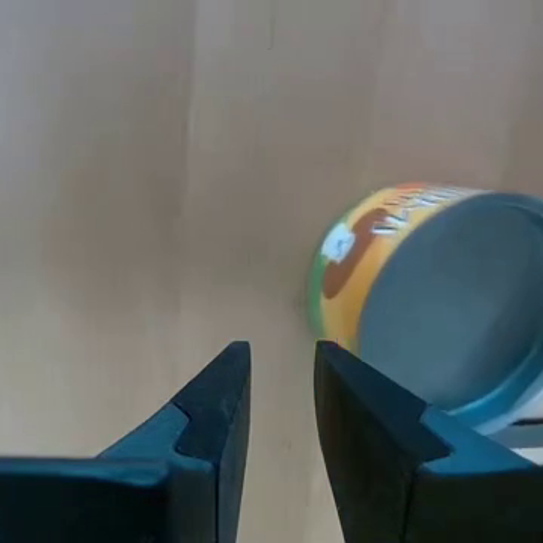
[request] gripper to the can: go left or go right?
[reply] right
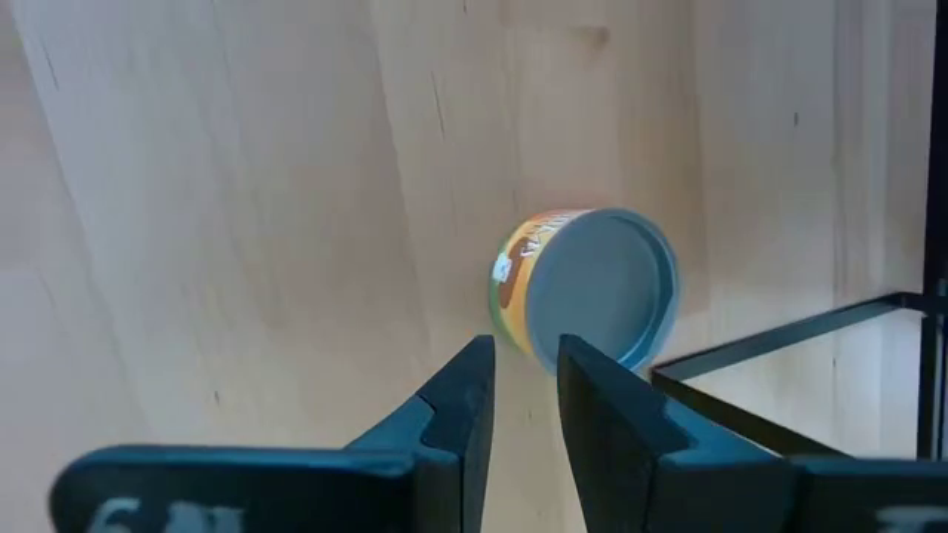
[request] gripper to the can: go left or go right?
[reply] right
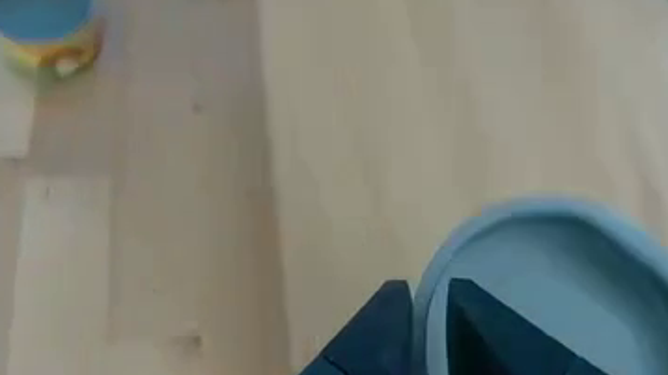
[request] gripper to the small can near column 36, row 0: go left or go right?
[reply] left
